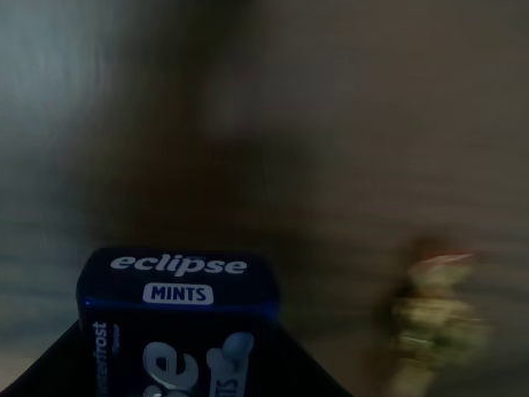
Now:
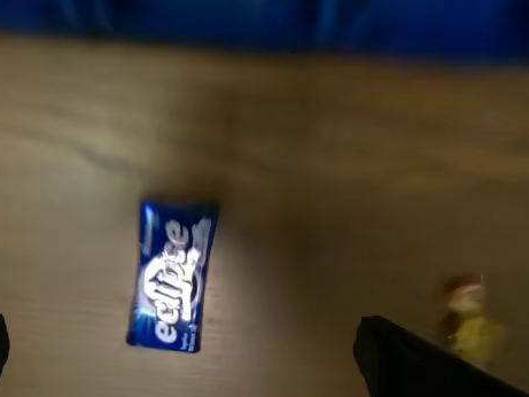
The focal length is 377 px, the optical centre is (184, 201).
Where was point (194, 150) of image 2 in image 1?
out of view
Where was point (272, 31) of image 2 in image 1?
out of view
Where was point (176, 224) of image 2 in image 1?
moved
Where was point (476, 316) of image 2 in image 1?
moved
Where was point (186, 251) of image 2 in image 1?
moved
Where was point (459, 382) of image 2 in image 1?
on the gripper
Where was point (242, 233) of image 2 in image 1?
out of view
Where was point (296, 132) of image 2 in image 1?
out of view
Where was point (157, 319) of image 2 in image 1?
out of view
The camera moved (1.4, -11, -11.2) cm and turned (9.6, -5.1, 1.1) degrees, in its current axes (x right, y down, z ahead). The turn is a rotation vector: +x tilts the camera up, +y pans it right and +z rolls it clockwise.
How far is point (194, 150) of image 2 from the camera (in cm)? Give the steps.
In image 1: out of view, so can't triangulate
Depth by eye ≈ 20.4 cm
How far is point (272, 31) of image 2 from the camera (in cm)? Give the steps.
In image 1: out of view, so can't triangulate
Depth by eye ≈ 17.4 cm
